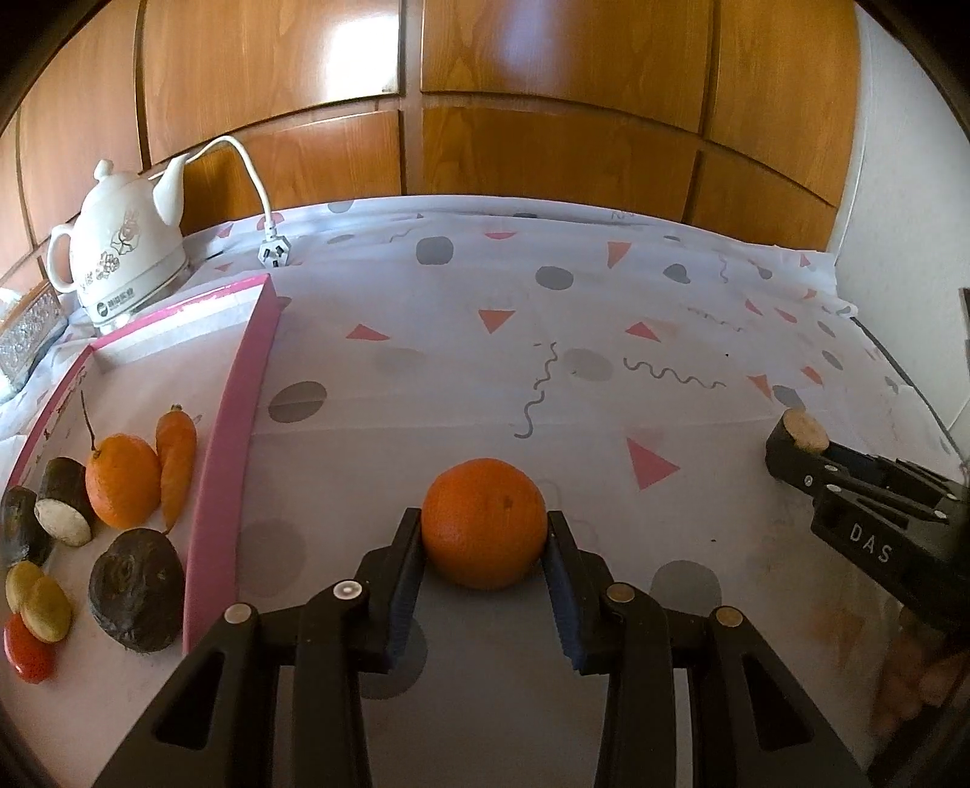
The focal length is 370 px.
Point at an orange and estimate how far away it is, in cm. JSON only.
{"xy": [483, 513], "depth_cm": 9.4}
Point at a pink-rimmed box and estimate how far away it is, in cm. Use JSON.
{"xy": [200, 354], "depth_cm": 18.6}
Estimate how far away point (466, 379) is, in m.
0.18
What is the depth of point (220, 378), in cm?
17.0
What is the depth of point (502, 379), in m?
0.18
